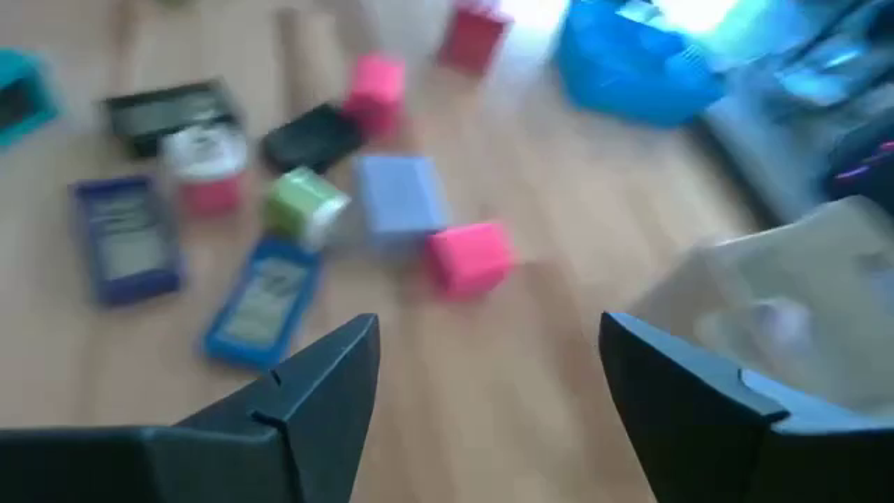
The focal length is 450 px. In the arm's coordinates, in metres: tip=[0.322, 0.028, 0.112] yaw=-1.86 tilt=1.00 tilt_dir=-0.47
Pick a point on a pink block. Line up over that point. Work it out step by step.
Pink block: at (471, 259)
Going straight down, the gripper lands at: (400, 448)
Gap right in the picture ≈ 0.028 m
Gap up in the picture ≈ 0.095 m
Picture right, in the arm's axes = (cos(yaw), sin(yaw)) = (cos(-1.86), sin(-1.86)) = (-0.285, -0.958)
Picture up, in the arm's axes = (-sin(yaw), cos(yaw)) = (0.958, -0.285)
Move = gap right × picture right + gap up × picture up = 0.028 × (-0.285, -0.958) + 0.095 × (0.958, -0.285) = (0.083, -0.054) m
Target = tip + move = (0.322, 0.028) + (0.083, -0.054) = (0.405, -0.026) m
Distance to move = √(0.083² + (-0.054)²) = 0.099 m
Lined up before moving (within 0.02 m)? 0.099 ≥ 0.02, so no
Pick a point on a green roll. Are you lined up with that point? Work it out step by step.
Green roll: at (305, 204)
Going straight down, the gripper lands at: (400, 448)
Gap right in the picture ≈ -0.065 m
Gap up in the picture ≈ 0.108 m
Picture right, in the arm's axes = (cos(yaw), sin(yaw)) = (cos(-1.86), sin(-1.86)) = (-0.285, -0.958)
Picture up, in the arm's axes = (-sin(yaw), cos(yaw)) = (0.958, -0.285)
Move = gap right × picture right + gap up × picture up = -0.065 × (-0.285, -0.958) + 0.108 × (0.958, -0.285) = (0.122, 0.031) m
Target = tip + move = (0.322, 0.028) + (0.122, 0.031) = (0.444, 0.059) m
Distance to move = √(0.122² + 0.031²) = 0.126 m
Lined up (within 0.02 m)? 0.126 ≥ 0.02, so no
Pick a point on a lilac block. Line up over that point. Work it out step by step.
Lilac block: at (398, 193)
Going straight down, the gripper lands at: (400, 448)
Gap right in the picture ≈ -0.017 m
Gap up in the picture ≈ 0.133 m
Picture right, in the arm's axes = (cos(yaw), sin(yaw)) = (cos(-1.86), sin(-1.86)) = (-0.285, -0.958)
Picture up, in the arm's axes = (-sin(yaw), cos(yaw)) = (0.958, -0.285)
Move = gap right × picture right + gap up × picture up = -0.017 × (-0.285, -0.958) + 0.133 × (0.958, -0.285) = (0.132, -0.022) m
Target = tip + move = (0.322, 0.028) + (0.132, -0.022) = (0.454, 0.006) m
Distance to move = √(0.132² + (-0.022)²) = 0.134 m
Lined up before moving (within 0.02 m)? 0.134 ≥ 0.02, so no
